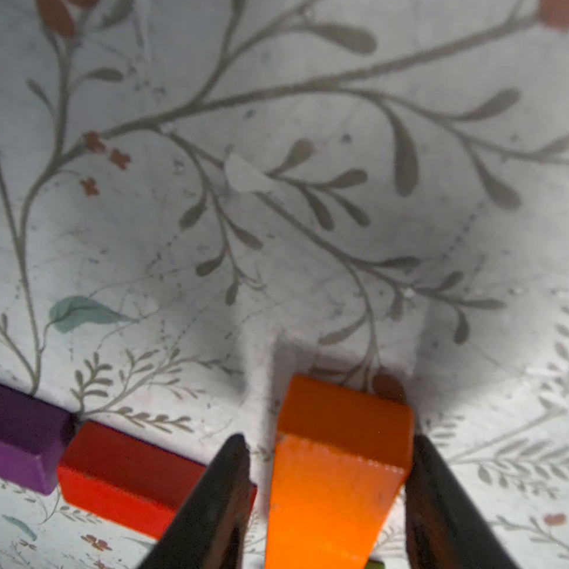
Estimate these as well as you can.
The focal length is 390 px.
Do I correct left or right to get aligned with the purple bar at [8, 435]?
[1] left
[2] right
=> [1]
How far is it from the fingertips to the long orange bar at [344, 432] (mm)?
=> 14mm
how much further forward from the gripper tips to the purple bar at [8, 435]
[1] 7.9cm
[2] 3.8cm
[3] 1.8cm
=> [3]
